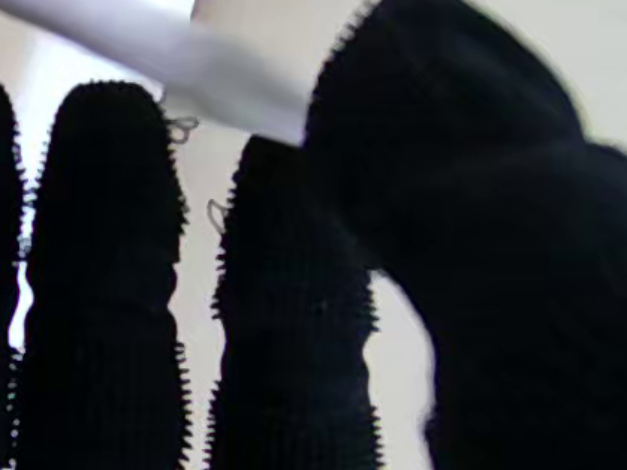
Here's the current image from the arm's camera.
How big is the depth gap between the surface at (282,247) and the surface at (494,264)?
=> about 3.7cm
How big is the depth gap between the surface at (120,446) and the surface at (482,298)?
=> about 2.5cm
What is the distance between the surface at (120,446) and the surface at (398,36), measured point to point?
=> about 5.3cm
Now find how far the surface at (482,298) is from the surface at (515,107).
=> about 1.9cm
The surface at (515,107) — depth?
=> about 7.8cm
Compute the depth of the surface at (398,36) in camera coordinates.
=> about 8.3cm
How far off is the surface at (377,144) from whoever took this picture?
=> about 7.9cm
